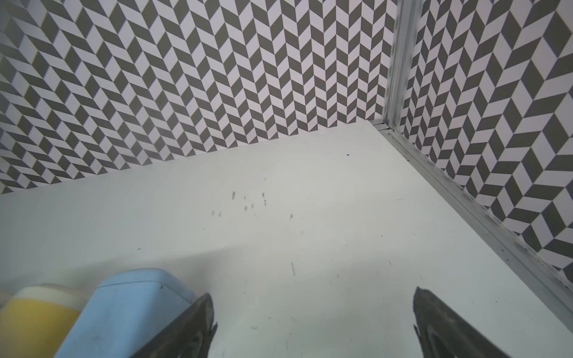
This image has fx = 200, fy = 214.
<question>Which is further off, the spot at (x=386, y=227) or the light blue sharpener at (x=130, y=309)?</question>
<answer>spot at (x=386, y=227)</answer>
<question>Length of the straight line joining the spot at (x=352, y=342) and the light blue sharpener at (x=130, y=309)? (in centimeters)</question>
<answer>17.7</answer>
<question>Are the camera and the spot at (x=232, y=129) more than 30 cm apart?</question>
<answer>yes</answer>
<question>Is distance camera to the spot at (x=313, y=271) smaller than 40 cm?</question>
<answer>yes</answer>
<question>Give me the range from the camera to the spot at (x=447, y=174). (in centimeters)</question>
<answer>36.3</answer>
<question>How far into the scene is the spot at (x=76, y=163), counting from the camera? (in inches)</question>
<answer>17.2</answer>
